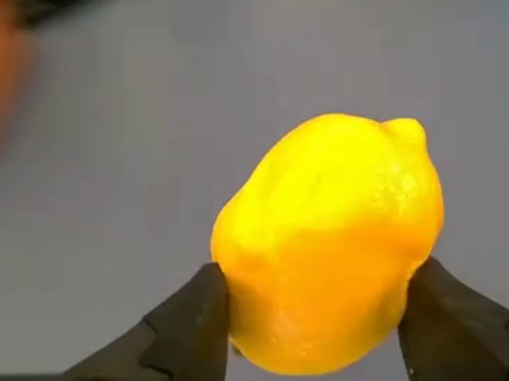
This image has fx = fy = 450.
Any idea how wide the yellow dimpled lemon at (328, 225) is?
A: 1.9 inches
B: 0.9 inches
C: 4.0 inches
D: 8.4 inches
A
